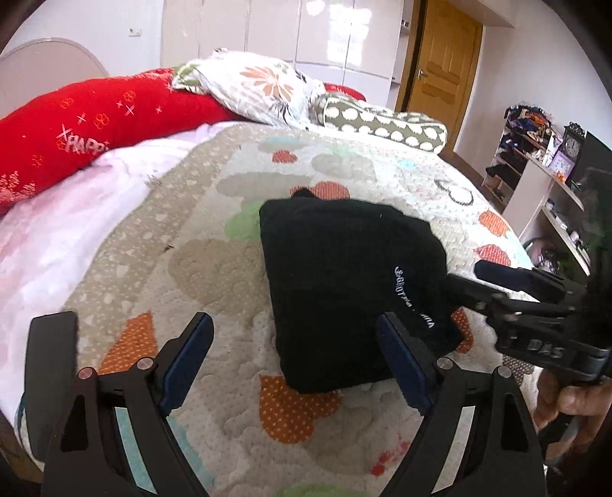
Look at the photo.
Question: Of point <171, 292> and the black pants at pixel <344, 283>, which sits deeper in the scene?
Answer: Point <171, 292>.

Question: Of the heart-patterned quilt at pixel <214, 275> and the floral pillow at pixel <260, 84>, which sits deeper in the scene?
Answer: The floral pillow.

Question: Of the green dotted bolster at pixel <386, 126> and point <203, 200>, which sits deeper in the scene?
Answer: The green dotted bolster at pixel <386, 126>.

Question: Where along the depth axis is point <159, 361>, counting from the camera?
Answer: 7.0cm.

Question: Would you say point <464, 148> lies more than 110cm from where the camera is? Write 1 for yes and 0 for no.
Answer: 1

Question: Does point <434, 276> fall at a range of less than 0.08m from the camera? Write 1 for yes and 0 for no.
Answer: 0

